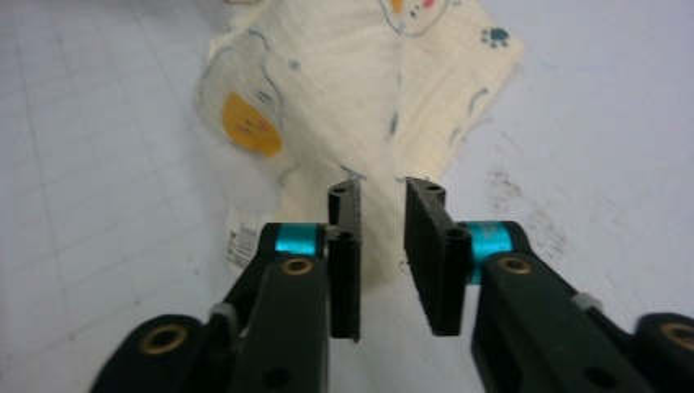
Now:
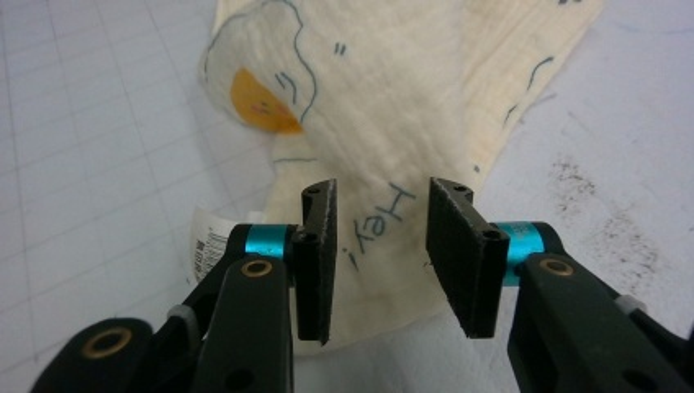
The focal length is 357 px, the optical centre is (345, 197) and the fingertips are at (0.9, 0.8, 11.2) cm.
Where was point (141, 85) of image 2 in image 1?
[148, 113]
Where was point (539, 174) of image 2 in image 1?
[478, 181]
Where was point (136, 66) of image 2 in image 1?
[143, 97]
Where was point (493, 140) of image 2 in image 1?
[440, 155]
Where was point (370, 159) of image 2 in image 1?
[341, 163]
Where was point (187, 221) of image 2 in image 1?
[195, 225]
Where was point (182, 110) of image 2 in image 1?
[184, 134]
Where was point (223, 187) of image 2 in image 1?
[223, 197]
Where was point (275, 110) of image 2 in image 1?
[257, 127]
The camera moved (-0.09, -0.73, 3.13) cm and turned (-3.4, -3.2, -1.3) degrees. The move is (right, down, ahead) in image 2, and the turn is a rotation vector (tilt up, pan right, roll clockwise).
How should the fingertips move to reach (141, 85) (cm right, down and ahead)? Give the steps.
In image 1: (148, 113)
Lens distortion: small
With the camera's turn undone = (148, 113) rotated by (3.4, 3.2, 1.3) degrees = (173, 89)
Shift in x = 173 - 141 = 32 px
Pixels from centre = 173 - 345 = -172 px
Depth = (focal length * move right - pixels from centre * move ahead) / shift = (357 * (-0.09) - (-172) * 3.13) / 32 = (-32.13 - (-538.36)) / 32 = 506.23 / 32 = 15.8 cm
Right of the camera = (x - centre x) * depth / focal length = (141 - 345) * 15.8 / 357 = -9.0 cm
Down from the camera = (y - centre y) * depth / focal length = (85 - 197) * 15.8 / 357 = -5.0 cm
Offset = (right, down, depth) - fingertips = (-9.0, -5.0, 15.8) - (0.9, 0.8, 11.2) = (-9.9, -5.8, 4.6) cm
Would closing now pinch that exact spot? no
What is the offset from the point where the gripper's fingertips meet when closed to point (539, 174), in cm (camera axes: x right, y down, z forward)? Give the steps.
In image 1: (478, 181)
Lens distortion: small
With the camera's turn undone = (478, 181) rotated by (3.4, 3.2, 1.3) degrees = (502, 162)
Shift in x = 502 - 539 = -37 px
Pixels from centre = 502 - 345 = 157 px
Depth = (focal length * move right - pixels from centre * move ahead) / shift = (357 * (-0.09) - 157 * 3.13) / (-37) = (-32.13 - 491.41) / (-37) = -523.54 / (-37) = 14.1 cm
Right of the camera = (x - centre x) * depth / focal length = (539 - 345) * 14.1 / 357 = 7.7 cm
Down from the camera = (y - centre y) * depth / focal length = (174 - 197) * 14.1 / 357 = -0.9 cm
Offset = (right, down, depth) - fingertips = (7.7, -0.9, 14.1) - (0.9, 0.8, 11.2) = (6.8, -1.7, 2.9) cm
Would closing now pinch that exact spot? no
